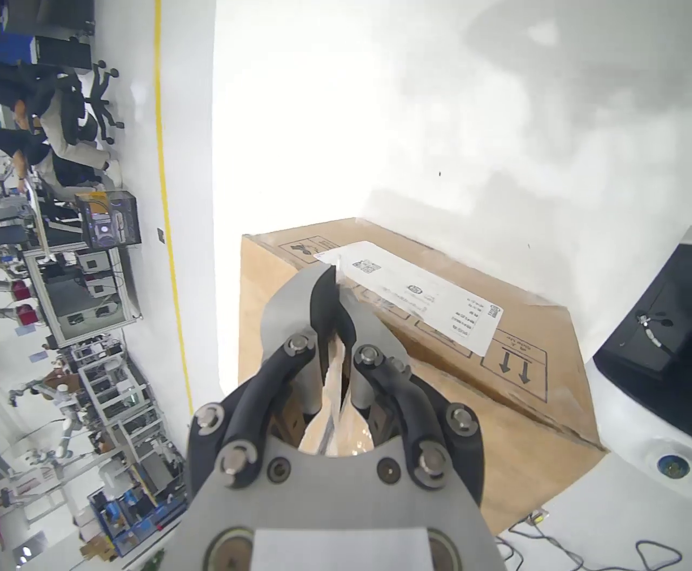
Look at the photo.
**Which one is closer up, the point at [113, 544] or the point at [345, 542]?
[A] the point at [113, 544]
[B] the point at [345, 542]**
[B] the point at [345, 542]

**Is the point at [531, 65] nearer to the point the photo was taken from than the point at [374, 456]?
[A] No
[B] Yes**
[A] No

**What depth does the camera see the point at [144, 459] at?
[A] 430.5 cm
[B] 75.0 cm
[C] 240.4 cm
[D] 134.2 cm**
[A] 430.5 cm

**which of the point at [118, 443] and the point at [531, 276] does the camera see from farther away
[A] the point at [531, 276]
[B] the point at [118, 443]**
[B] the point at [118, 443]

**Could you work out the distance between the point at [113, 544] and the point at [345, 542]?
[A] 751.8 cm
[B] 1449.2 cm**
[A] 751.8 cm

